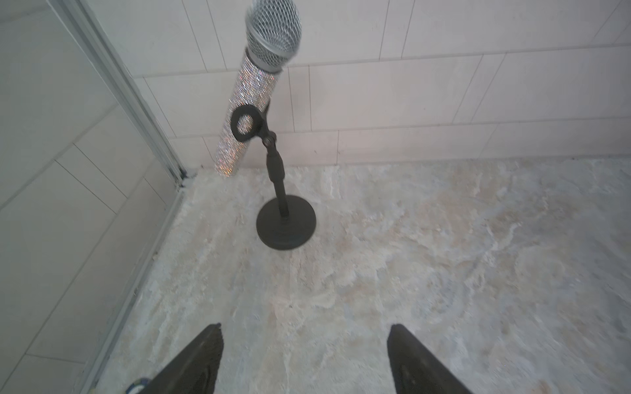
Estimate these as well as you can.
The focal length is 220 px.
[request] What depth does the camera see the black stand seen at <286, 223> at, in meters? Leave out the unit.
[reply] 0.395
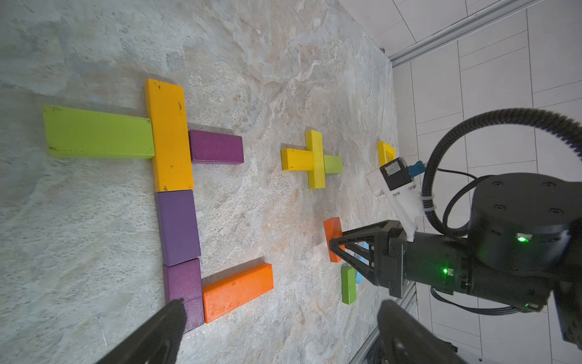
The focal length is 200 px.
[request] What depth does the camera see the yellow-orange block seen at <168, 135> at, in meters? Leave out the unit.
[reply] 0.175
